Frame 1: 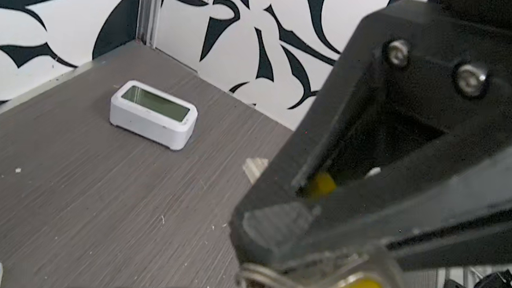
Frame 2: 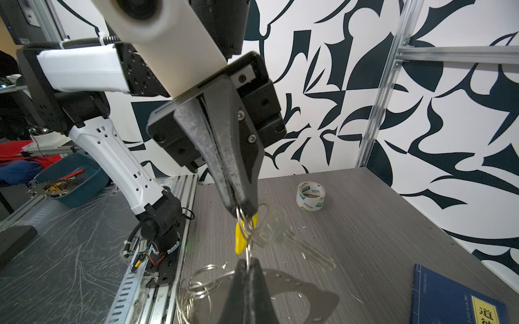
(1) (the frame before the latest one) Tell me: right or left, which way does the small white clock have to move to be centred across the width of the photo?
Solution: right
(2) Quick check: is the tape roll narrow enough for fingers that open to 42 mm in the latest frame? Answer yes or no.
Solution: no
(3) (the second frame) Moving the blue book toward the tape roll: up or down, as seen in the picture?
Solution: up
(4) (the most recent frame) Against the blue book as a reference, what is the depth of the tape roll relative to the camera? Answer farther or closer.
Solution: farther
